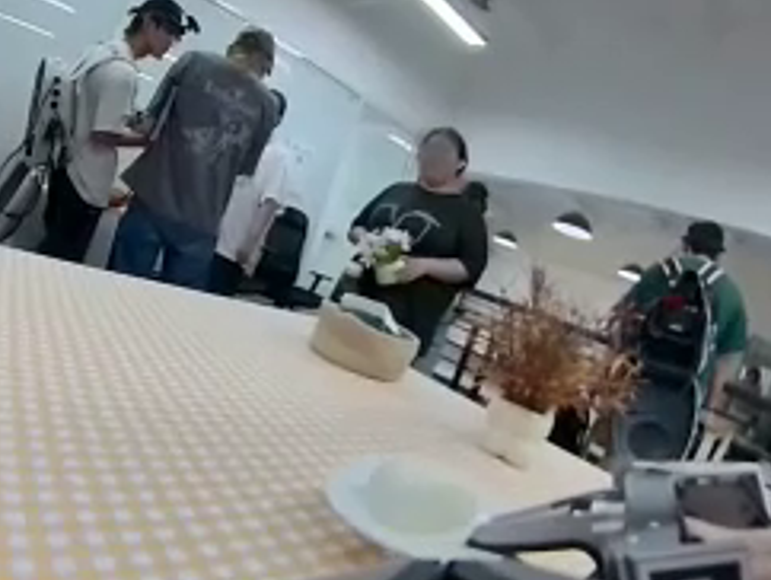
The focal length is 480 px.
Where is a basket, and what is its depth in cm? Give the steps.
Position in the image: (361, 339)
Edge pixels: (315, 316), (413, 355)
Size in pixels = √((413 − 315)² + (355 − 316)²) = 105 px
Actual size ≈ 19.0 cm
Distance = focal length × actual size ÷ size in pixels = 480 × 19.0 ÷ 105 = 86.9 cm
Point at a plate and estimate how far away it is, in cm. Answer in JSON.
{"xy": [415, 501], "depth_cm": 34.1}
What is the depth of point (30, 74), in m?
2.248
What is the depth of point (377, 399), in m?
0.703
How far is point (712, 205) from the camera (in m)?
3.225
